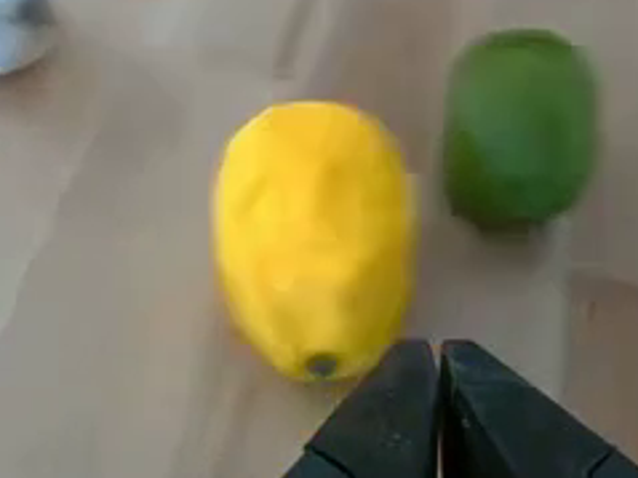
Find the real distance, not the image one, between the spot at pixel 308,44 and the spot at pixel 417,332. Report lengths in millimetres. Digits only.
100
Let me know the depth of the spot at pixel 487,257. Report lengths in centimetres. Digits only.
23.1
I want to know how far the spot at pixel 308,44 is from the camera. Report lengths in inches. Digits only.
10.5
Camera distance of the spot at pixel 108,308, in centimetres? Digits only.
21.5
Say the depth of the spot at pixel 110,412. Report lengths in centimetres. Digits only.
20.2
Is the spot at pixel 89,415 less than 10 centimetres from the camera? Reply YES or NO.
NO
